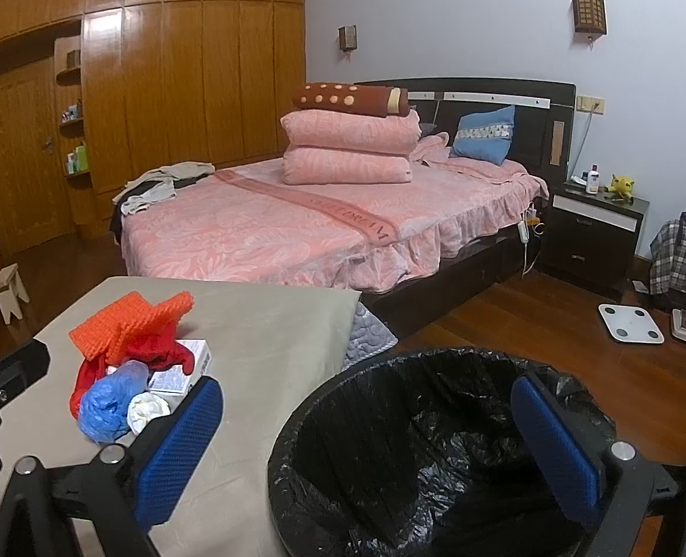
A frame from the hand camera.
Quick check: how far is the blue bag at (104, 407) from the spot at pixel (543, 423)? A rough figure will do.
41 cm

Judging by depth only, is the spot at pixel (445, 542) nearer to the viewer than the spot at pixel (493, 97)? Return a boolean.
True

At which pixel can you see the bin, and how far away, in cm?
(425, 489), 40 cm

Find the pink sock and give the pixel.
Not in view

